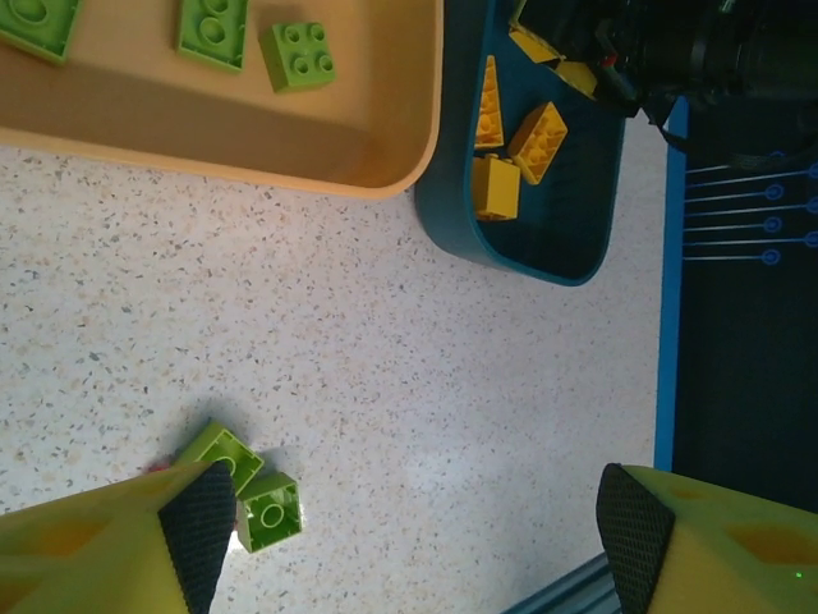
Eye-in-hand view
Prompt: hey, quick one: if someone slid the orange container at column 129, row 101 over to the teal container at column 555, row 242, would it be getting closer to the camera or farther from it?
Response: Farther

Prompt: Which sideways direction, as seen in the image, moves the gripper away from the green lego at column 294, row 47?
Response: Right

Prompt: To end up at the green brick at column 211, row 24, does the teal container at column 555, row 242 have to move farther from the camera or closer to it?
Response: Closer

Prompt: Considering only the vertical axis of the image, is the teal container at column 555, row 242 down or up from the green lego at column 294, row 47?
Response: Down

Prompt: Toward the green lego at column 294, row 47: does the teal container at column 555, row 242 go closer to the camera or farther from the camera?
Response: Closer

Prompt: if the teal container at column 555, row 242 stays where it is, does the gripper have to go left to line up with it?
Response: No

Prompt: Relative to the orange container at column 129, row 101, which way is the green lego at column 294, row 47 in the photo: right or left?
Response: Right

Prompt: To place the green brick at column 211, row 24 at the teal container at column 555, row 242, which direction across the image would it travel, left or right?
Response: Right

